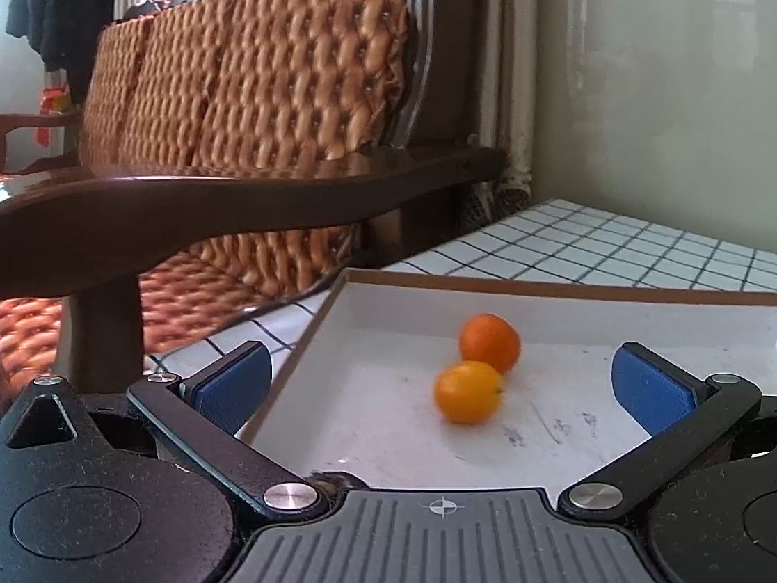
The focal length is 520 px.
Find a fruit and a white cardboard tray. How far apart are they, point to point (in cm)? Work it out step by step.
Fruit: pixel (469, 389), depth ≈ 25.9 cm
White cardboard tray: pixel (348, 404), depth ≈ 27.9 cm
Offset in the image plane ≈ 6.9 cm
Depth offset = 27.9 - 25.9 = 2.0 cm
Total distance = √(offset in the image plane² + depth offset²) = √(6.9² + 2.0²) = 7.2 cm
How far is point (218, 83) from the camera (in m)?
0.914
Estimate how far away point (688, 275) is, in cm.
47.6
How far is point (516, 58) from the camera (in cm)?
69.9
